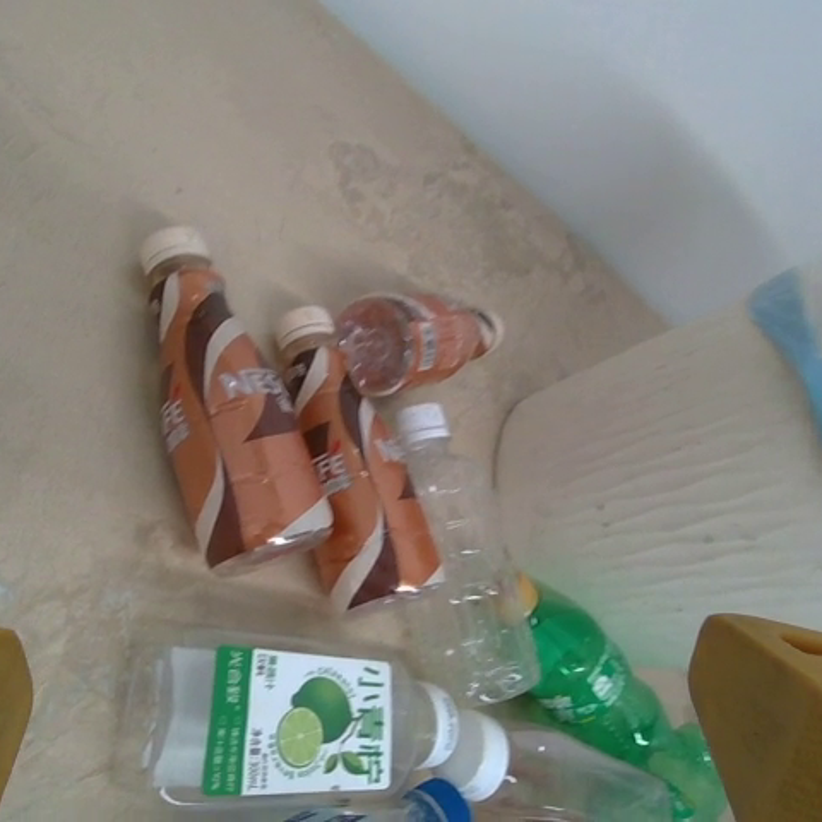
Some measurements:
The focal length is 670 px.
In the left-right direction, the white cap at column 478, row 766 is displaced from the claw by six centimetres right.
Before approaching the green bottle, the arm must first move fourteen centimetres right and twenty-five centimetres down.
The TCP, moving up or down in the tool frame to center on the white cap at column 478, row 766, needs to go twenty-two centimetres down.
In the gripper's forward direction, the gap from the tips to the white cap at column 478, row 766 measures fourteen centimetres.
